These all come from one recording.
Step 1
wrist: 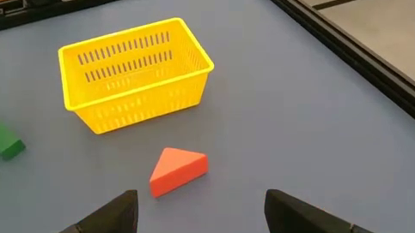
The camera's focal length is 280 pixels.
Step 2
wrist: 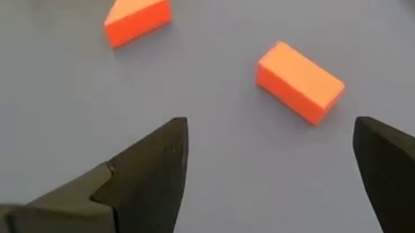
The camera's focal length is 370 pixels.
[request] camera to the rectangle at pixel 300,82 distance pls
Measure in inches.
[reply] 10.4 inches
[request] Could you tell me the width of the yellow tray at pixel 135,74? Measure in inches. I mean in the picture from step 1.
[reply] 5.8 inches
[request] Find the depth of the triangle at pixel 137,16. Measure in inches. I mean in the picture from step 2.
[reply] 11.7 inches
